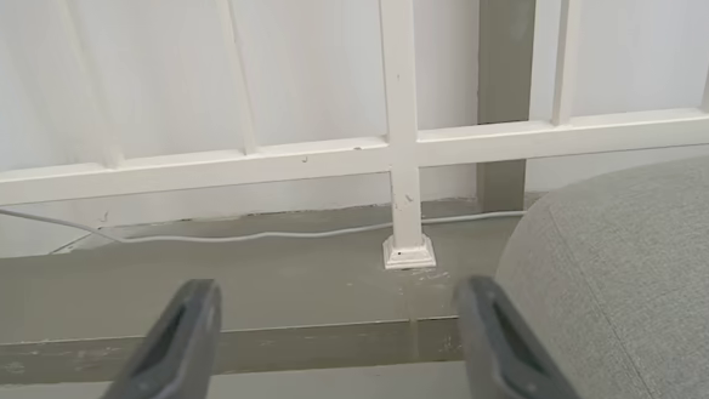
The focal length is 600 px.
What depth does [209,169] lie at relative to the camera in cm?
80.0

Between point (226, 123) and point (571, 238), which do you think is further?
point (226, 123)

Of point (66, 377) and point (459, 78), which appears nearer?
point (66, 377)

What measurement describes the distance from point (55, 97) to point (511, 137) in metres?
0.75

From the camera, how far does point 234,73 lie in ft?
2.49

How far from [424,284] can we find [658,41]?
1.687ft

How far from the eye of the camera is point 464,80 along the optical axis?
99.1 cm

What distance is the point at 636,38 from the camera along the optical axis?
934 millimetres

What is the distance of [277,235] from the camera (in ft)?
3.23

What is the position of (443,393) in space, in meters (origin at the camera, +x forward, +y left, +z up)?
(0.727, -0.111, -0.241)

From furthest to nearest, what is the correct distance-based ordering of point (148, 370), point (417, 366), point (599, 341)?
point (417, 366) → point (599, 341) → point (148, 370)

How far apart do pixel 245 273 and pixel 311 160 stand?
0.703 feet

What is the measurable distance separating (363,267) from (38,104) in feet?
2.06

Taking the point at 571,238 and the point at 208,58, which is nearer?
the point at 571,238

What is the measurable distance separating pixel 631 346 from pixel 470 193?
754 mm

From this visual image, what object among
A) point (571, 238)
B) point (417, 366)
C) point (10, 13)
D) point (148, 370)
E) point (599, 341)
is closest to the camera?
point (148, 370)

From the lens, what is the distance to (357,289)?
2.708 feet

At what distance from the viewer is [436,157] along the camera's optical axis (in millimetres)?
802

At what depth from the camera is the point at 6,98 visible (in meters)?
0.99

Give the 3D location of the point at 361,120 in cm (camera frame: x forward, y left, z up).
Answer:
(101.7, -1.1, 13.0)

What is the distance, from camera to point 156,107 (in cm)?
100.8

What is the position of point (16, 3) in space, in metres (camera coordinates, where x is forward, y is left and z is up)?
(0.927, 0.535, 0.312)

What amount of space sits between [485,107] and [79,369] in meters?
0.72
